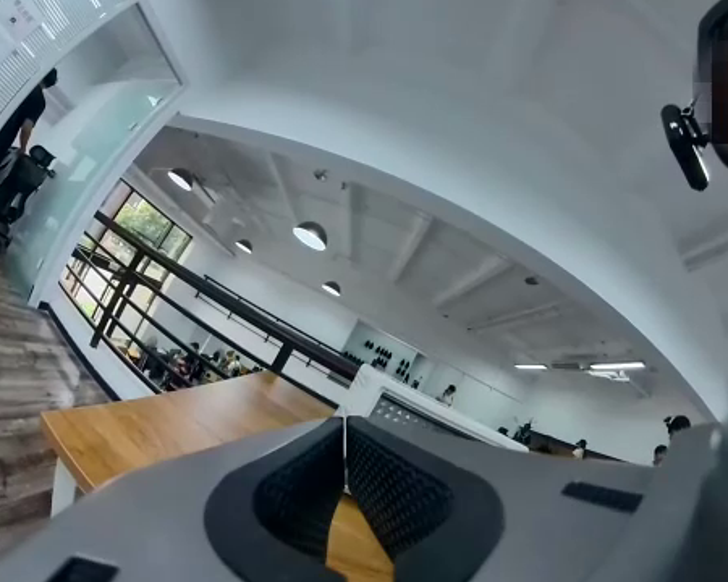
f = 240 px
The depth of the surface at 237,327 is 6.00m.
The distance separating the surface at 523,385 and the surface at 461,97 is roughly 6.78m.
Taking depth into account, the surface at 243,115 and the surface at 287,288 are 4.84m apart.
Of the surface at 523,131 and the surface at 523,385, the more remote from the camera is the surface at 523,385.
The distance between the lens and the surface at 287,288 is 6.15m.
The range from the camera to the surface at 243,115 is 1.64m.
